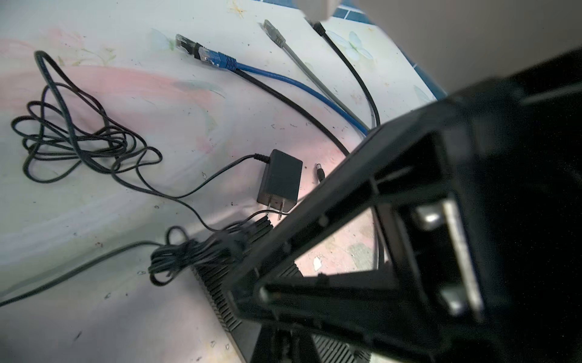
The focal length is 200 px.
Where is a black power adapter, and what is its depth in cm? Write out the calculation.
Position in the image: (282, 175)
Edge pixels: (274, 208), (288, 155)
Span in pixels = √((288 − 274)² + (208 − 155)²) = 55 px
Real span ≈ 5.4 cm
Distance = focal length × real span ÷ span in pixels = 200 × 5.4 ÷ 55 = 19.6 cm
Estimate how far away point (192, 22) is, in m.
0.275
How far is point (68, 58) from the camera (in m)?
0.190
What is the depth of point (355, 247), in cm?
23.3
